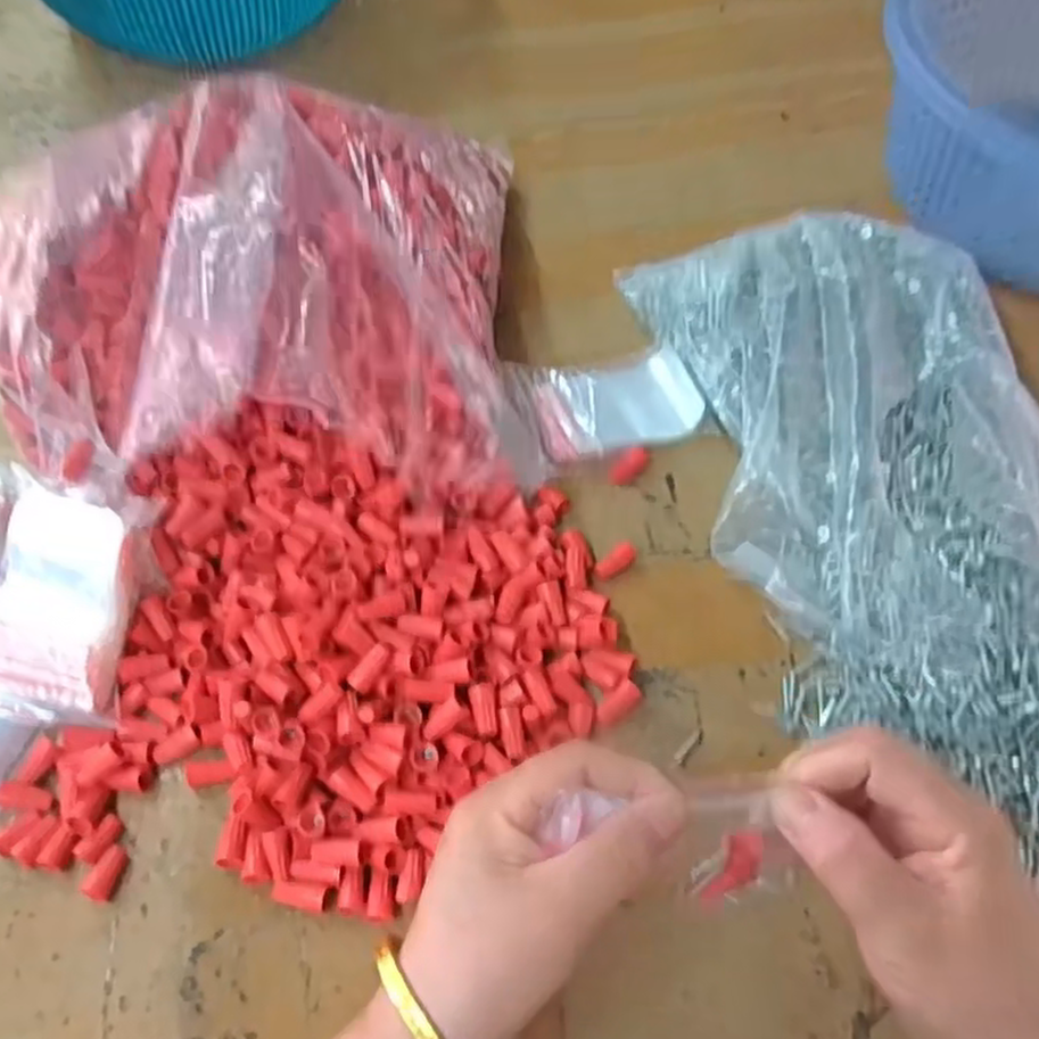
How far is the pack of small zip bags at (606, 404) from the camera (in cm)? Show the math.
Endpoints: (529, 416), (701, 393)
Physical size ≈ 9.7 cm
Size in pixels = √((701 - 529)² + (416 - 393)²) = 174 px
Focal length ≈ 890 px
Distance from the camera = focal length × physical size / size in pixels = 890 × 9.7 / 174 = 49.6 cm
